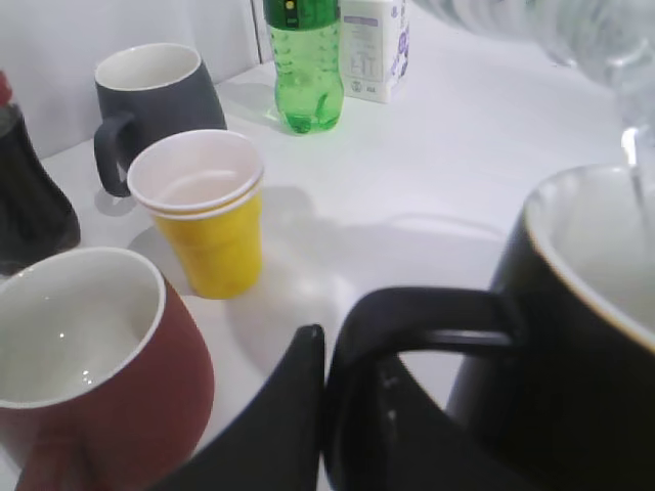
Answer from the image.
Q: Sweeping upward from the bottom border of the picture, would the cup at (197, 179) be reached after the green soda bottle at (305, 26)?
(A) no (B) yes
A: (A) no
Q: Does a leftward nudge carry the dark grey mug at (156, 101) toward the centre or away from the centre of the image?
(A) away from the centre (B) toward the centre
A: (A) away from the centre
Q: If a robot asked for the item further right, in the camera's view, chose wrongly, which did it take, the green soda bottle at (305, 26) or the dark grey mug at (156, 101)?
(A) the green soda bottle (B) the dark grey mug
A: (B) the dark grey mug
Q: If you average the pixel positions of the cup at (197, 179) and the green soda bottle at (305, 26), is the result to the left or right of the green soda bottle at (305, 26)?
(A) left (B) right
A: (A) left
